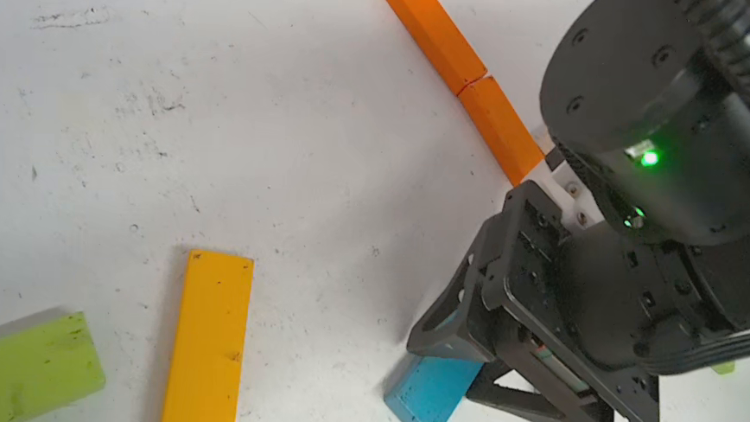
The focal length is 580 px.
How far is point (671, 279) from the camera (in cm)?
20.6
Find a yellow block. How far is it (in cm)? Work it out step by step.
Location: (201, 393)
Endpoints: (171, 363), (240, 371)
Size in the image = √((240 − 171)² + (371 − 363)²) = 69 px
True size ≈ 2.9 cm
Distance = focal length × true size / size in the image = 580 × 2.9 / 69 = 24.4 cm
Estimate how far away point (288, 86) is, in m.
0.345
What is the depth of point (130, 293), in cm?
25.8
